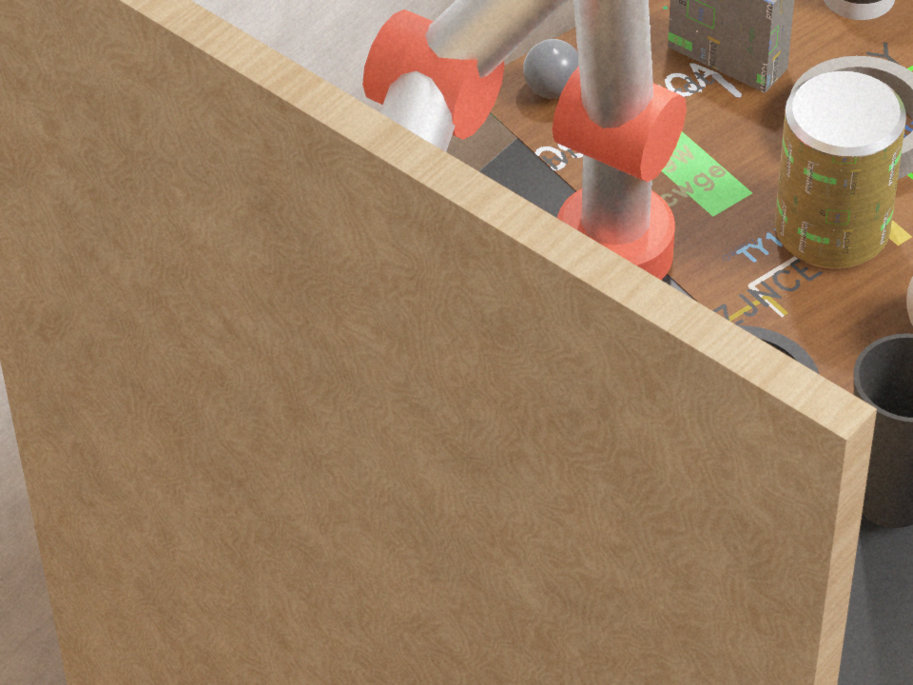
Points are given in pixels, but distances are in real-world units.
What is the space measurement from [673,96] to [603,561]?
0.520m

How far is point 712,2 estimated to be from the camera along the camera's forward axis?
1.953 metres

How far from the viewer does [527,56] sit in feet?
6.447

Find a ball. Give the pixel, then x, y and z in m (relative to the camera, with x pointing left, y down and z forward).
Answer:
(550, 67), at (-0.062, -0.182, 1.951)

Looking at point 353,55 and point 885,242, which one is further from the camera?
point 353,55

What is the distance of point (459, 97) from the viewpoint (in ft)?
5.498

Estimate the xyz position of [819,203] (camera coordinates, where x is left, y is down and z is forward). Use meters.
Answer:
(-0.225, -0.086, 1.830)

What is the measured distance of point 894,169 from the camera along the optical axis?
182.7 cm

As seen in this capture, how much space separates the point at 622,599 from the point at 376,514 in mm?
163

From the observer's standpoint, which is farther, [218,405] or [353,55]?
[353,55]

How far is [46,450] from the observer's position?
1.664m

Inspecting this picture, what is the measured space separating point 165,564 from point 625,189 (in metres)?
0.379

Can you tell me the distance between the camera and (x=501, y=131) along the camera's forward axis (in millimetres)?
2655

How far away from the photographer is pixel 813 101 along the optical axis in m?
1.820

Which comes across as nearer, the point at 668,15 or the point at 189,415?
the point at 189,415

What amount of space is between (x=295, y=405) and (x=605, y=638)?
19.3 cm

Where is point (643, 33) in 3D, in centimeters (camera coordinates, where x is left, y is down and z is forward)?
(-10.8, -17.8, 170.6)

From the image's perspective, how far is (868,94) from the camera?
1823mm
